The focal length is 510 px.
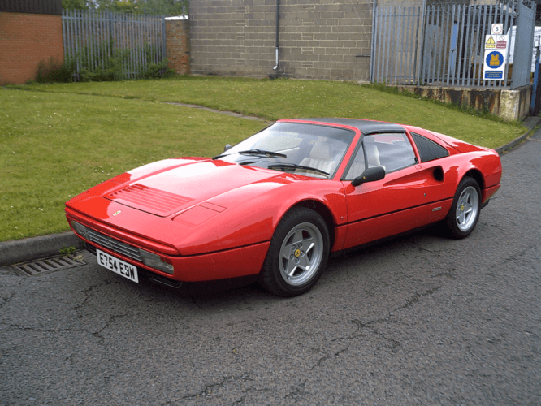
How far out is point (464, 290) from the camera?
3943mm

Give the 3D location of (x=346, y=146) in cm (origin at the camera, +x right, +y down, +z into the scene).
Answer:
(64, -48, 429)

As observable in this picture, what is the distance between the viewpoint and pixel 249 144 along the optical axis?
475cm

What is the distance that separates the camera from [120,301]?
3.56 m

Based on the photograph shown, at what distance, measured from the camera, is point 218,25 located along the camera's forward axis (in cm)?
2156

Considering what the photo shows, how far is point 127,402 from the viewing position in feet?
7.98

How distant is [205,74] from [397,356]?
68.4 ft

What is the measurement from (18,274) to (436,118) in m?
12.0

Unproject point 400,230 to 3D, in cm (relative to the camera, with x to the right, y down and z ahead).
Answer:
(117, 24, 455)

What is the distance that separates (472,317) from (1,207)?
4.47m

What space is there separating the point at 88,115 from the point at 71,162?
3.28 m

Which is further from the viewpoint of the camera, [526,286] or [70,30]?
[70,30]

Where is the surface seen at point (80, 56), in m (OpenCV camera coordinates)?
(-7.10, -5.46, 18.89)

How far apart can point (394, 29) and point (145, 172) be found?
15.4m

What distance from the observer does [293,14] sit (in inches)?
779

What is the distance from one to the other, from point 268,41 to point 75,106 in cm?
1143

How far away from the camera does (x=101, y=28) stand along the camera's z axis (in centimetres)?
1955

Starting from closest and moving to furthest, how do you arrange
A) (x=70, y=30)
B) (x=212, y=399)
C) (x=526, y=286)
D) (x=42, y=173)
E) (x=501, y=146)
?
(x=212, y=399)
(x=526, y=286)
(x=42, y=173)
(x=501, y=146)
(x=70, y=30)

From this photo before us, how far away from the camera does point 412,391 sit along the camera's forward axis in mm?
2600

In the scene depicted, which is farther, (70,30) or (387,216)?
(70,30)

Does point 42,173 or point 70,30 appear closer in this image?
point 42,173

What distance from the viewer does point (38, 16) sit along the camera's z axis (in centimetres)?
1789

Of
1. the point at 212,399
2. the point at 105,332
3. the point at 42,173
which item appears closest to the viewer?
the point at 212,399
